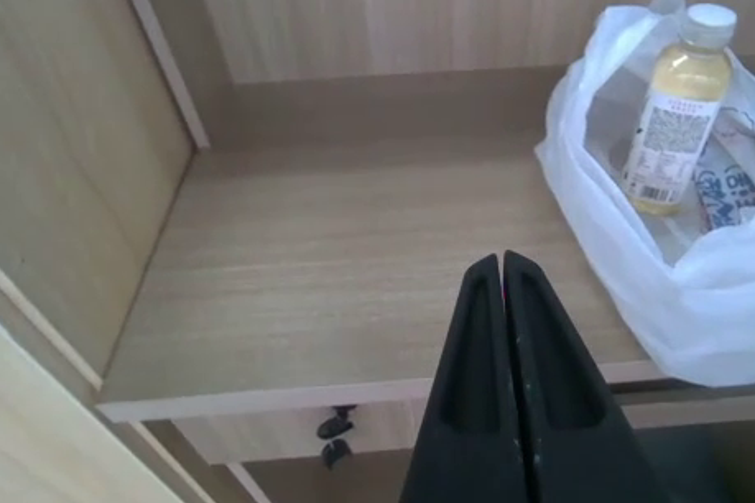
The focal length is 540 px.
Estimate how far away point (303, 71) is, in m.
0.67
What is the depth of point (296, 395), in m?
0.41
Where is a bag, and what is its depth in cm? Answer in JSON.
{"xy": [716, 291], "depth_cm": 34.3}
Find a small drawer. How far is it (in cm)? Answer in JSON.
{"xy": [273, 434], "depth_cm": 47.4}
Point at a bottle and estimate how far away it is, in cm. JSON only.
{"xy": [694, 69], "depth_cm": 42.7}
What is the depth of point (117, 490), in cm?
49.5
